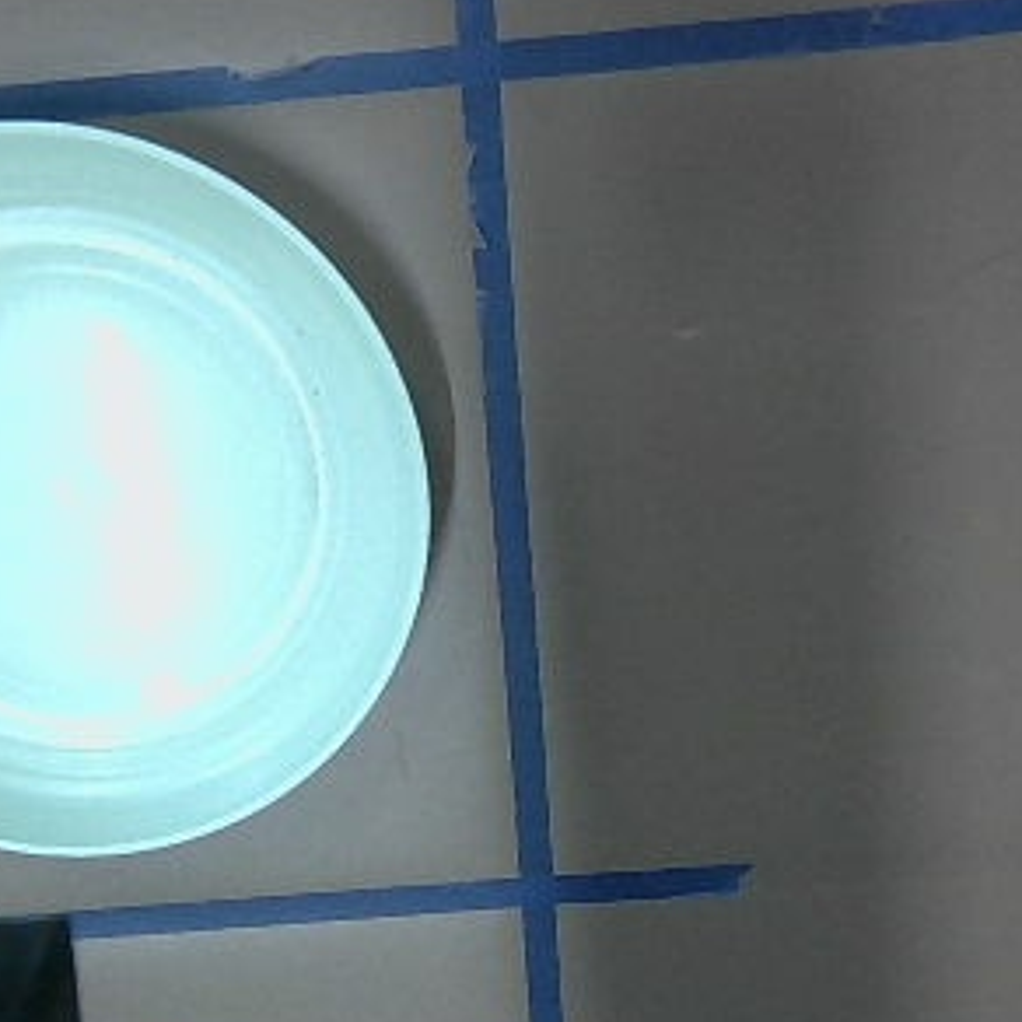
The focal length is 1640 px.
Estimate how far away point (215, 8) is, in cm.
40.9
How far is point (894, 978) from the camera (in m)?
0.496
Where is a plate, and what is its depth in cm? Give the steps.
Pixel: (47, 477)
Edge pixels: (50, 127), (50, 855)
Size in the image = 855 − 127 = 728 px
Actual size ≈ 19.8 cm
Distance from the camera = focal length × actual size ÷ size in the image = 1640 × 19.8 ÷ 728 = 44.6 cm
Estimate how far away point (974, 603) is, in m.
0.457
